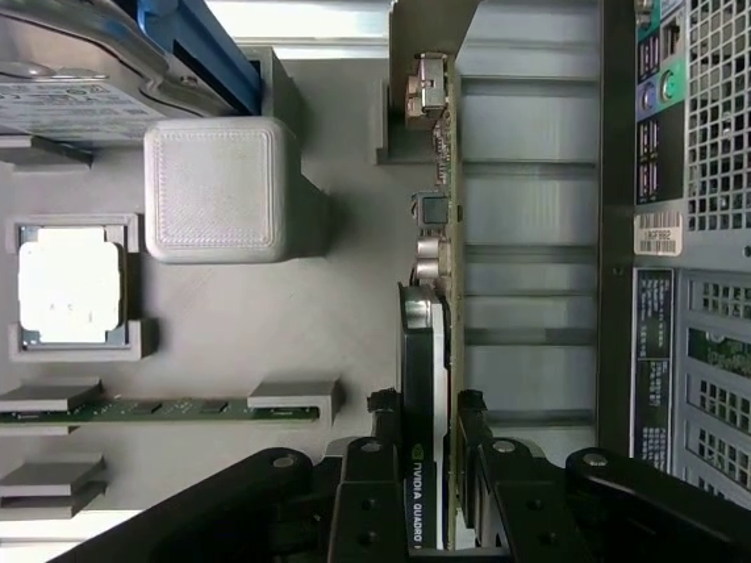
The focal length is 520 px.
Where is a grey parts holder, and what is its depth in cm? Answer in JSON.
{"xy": [226, 191], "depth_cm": 9.9}
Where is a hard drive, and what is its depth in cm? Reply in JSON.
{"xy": [104, 46], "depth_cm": 11.6}
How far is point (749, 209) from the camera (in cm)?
15.7
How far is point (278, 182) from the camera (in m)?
0.10
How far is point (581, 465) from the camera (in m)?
0.10
